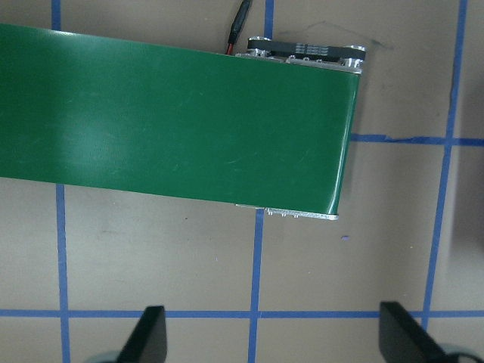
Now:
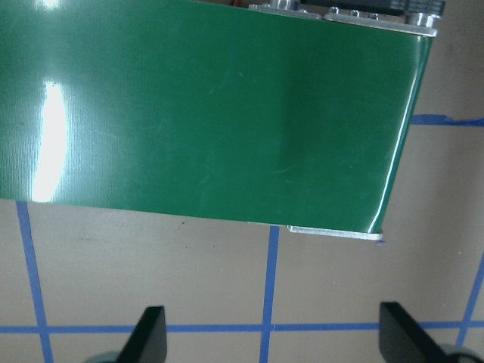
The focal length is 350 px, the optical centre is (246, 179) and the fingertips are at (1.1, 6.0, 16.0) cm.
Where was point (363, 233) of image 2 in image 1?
[322, 214]
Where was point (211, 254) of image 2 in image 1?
[208, 246]
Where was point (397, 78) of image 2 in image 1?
[337, 101]
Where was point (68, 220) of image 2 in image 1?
[95, 215]
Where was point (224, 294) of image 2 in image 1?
[218, 282]
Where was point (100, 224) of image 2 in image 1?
[120, 219]
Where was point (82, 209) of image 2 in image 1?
[107, 205]
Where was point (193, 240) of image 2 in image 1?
[194, 234]
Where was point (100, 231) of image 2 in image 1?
[119, 225]
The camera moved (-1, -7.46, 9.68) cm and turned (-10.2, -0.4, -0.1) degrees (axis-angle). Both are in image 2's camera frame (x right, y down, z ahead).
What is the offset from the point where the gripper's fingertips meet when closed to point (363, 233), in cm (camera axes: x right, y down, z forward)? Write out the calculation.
Same point in image 1: (322, 214)
Lens distortion: small
With the camera's turn undone = (322, 214) rotated by (10.2, 0.4, 0.1) degrees = (324, 152)
Parallax in y = 152 - 233 = -81 px
Pixels from centre = 152 - 179 = -27 px
Depth = (focal length · move down - pixels from centre · move ahead) / parallax = (350 · (-7.46) - (-27) · 9.68) / (-81) = (-2611 - (-261.36)) / (-81) = -2349.64 / (-81) = 29.0 cm
Right of the camera = (x - centre x) · depth / focal length = (363 - 246) · 29.0 / 350 = 9.7 cm
Down from the camera = (y - centre y) · depth / focal length = (233 - 179) · 29.0 / 350 = 4.5 cm
Offset = (right, down, depth) - fingertips = (9.7, 4.5, 29.0) - (1.1, 6.0, 16.0) = (8.6, -1.5, 13.0) cm
If I closed now, would that point be between the fingertips? no
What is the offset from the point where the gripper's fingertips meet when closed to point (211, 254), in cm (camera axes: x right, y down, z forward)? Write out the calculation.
Same point in image 1: (208, 246)
Lens distortion: small
With the camera's turn undone = (208, 246) rotated by (10.2, 0.4, 0.1) degrees = (211, 183)
Parallax in y = 183 - 254 = -71 px
Pixels from centre = 183 - 179 = 4 px
Depth = (focal length · move down - pixels from centre · move ahead) / parallax = (350 · (-7.46) - 4 · 9.68) / (-71) = (-2611 - 38.72) / (-71) = -2649.72 / (-71) = 37.3 cm
Right of the camera = (x - centre x) · depth / focal length = (211 - 246) · 37.3 / 350 = -3.7 cm
Down from the camera = (y - centre y) · depth / focal length = (254 - 179) · 37.3 / 350 = 8.0 cm
Offset = (right, down, depth) - fingertips = (-3.7, 8.0, 37.3) - (1.1, 6.0, 16.0) = (-4.8, 2.0, 21.3) cm
If I closed now, would that point be between the fingertips? no
